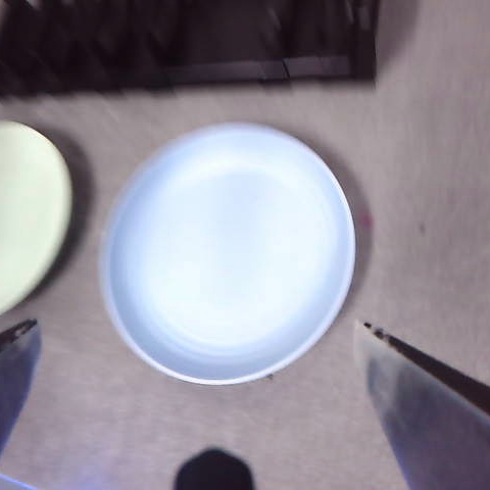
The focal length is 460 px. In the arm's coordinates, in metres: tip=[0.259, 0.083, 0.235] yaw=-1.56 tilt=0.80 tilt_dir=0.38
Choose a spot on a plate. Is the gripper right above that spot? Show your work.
Plate: pixel (228, 254)
Spot straight below the gripper: (312, 384)
Offset right in the image: about -0.058 m
Offset up in the image: about 0.101 m
Image right, in the arm's axes = (cos(yaw), sin(yaw)) = (cos(-1.56), sin(-1.56)) = (0.011, -1.000)
Image up, in the arm's axes = (-sin(yaw), cos(yaw)) = (1.000, 0.011)
Move = offset right * image right + offset up * image up = -0.058 * (0.011, -1.000) + 0.101 * (1.000, 0.011) = (0.100, 0.059) m
Target = tip + move = (0.259, 0.083) + (0.100, 0.059) = (0.359, 0.142) m
Distance to move = sqrt(0.100^2 + 0.059^2) = 0.116 m
Lined up (within 0.02 m)? 0.116 >= 0.02, so no
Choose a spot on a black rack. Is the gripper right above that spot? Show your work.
Black rack: pixel (47, 46)
Spot straight below the gripper: (312, 384)
Offset right in the image: about -0.217 m
Offset up in the image: about 0.307 m
Image right, in the arm's axes = (cos(yaw), sin(yaw)) = (cos(-1.56), sin(-1.56)) = (0.011, -1.000)
Image up, in the arm's axes = (-sin(yaw), cos(yaw)) = (1.000, 0.011)
Move = offset right * image right + offset up * image up = -0.217 * (0.011, -1.000) + 0.307 * (1.000, 0.011) = (0.305, 0.220) m
Target = tip + move = (0.259, 0.083) + (0.305, 0.220) = (0.564, 0.303) m
Distance to move = sqrt(0.305^2 + 0.220^2) = 0.376 m
Lined up (within 0.02 m)? 0.376 >= 0.02, so no
